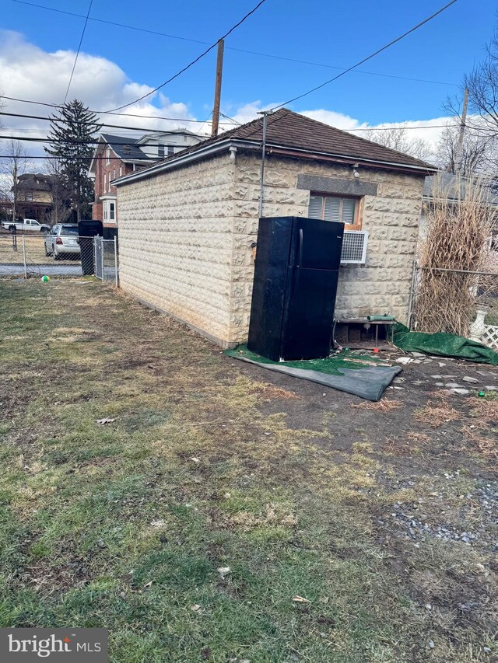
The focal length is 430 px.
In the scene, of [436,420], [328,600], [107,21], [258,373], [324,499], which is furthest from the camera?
[107,21]

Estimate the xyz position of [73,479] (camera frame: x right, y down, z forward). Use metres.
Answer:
(-1.32, 1.12, 3.27)

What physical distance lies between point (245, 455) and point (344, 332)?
190 inches

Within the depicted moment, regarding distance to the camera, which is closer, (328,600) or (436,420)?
(328,600)

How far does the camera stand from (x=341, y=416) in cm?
484

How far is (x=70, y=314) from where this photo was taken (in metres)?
10.5

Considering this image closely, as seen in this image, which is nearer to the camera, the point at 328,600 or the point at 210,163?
the point at 328,600

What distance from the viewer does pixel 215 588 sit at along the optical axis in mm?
2275

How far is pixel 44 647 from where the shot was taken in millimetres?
1946

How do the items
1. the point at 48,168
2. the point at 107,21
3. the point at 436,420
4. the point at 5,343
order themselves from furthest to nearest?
the point at 48,168 → the point at 107,21 → the point at 5,343 → the point at 436,420

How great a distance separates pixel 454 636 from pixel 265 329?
5.14 m

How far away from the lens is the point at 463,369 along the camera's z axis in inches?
273

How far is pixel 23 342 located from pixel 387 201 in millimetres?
7144

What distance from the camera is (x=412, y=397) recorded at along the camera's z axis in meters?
5.53

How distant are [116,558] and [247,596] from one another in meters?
0.78

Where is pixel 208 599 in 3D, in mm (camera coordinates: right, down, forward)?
(-207, 1361, 2203)

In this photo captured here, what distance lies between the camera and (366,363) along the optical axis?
6961 mm

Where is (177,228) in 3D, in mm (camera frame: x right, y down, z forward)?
(-1601, -2302, 9664)

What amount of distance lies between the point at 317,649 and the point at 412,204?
8271 mm

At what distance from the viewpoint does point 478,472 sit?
3.66 meters

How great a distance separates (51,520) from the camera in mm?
2783

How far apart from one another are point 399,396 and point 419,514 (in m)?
2.65

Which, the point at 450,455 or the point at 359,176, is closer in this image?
the point at 450,455
